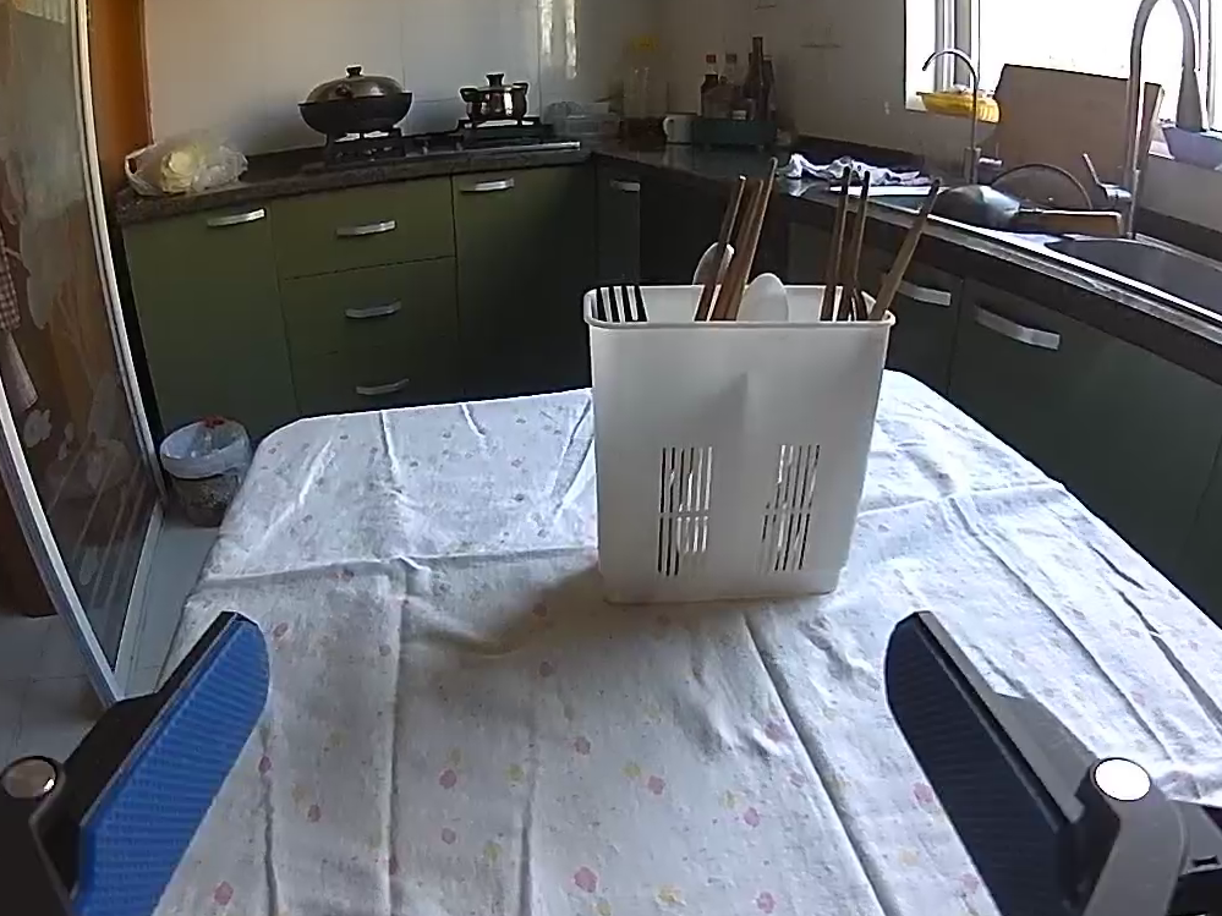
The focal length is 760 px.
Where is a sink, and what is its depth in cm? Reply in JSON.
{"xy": [1182, 280], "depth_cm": 86.4}
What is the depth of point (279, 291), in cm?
180.9
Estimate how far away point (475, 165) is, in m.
1.86
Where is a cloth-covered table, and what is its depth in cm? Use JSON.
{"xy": [582, 837], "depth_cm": 26.0}
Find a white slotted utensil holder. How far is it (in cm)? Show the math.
Position in the image: (735, 445)
Edge pixels: (594, 445), (871, 438)
Size in pixels = √((871 − 594)² + (445 − 438)²) = 277 px
Real size ≈ 13.5 cm
Depth = focal length × real size / size in pixels = 760 × 13.5 / 277 = 37.0 cm
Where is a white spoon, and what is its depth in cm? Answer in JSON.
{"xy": [766, 299], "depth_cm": 37.1}
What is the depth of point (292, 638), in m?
0.37
